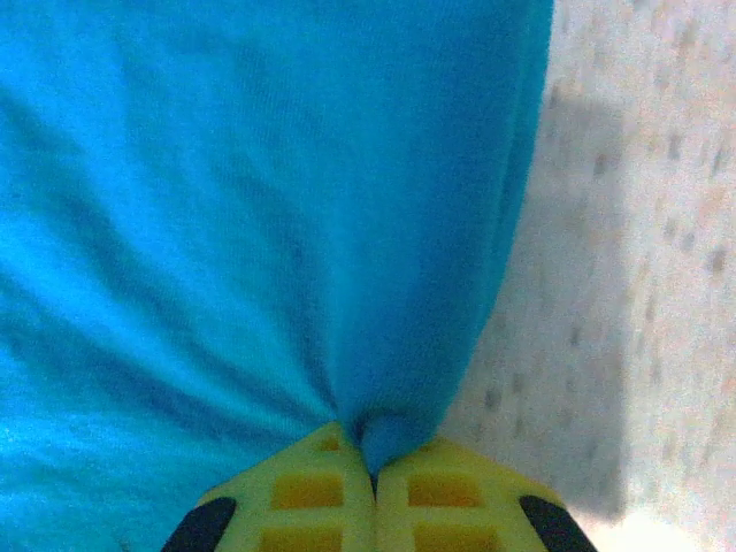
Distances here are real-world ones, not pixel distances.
The estimated distance from pixel (625,366) to pixel (288,198) is 0.075 meters.
Between pixel (69,252) and pixel (606,316), the one more in the foreground is pixel (606,316).
The picture puts pixel (683,198) at a depth of 0.079 meters.
